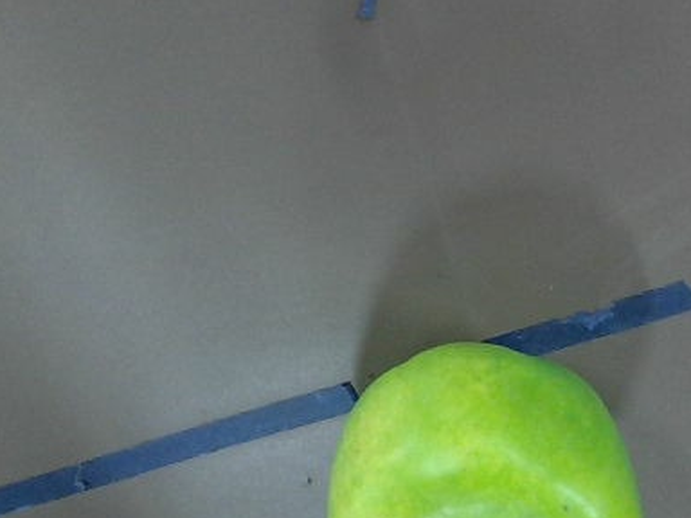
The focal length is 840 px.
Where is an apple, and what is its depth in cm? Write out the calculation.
Location: (484, 513)
Edges: (328, 509), (639, 509)
Apparent span = 639 − 328 = 311 px
True span ≈ 7.3 cm
Distance = focal length × true span / apparent span = 840 × 7.3 / 311 = 19.7 cm
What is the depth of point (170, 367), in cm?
24.5
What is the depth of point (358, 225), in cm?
22.8
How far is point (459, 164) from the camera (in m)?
0.221
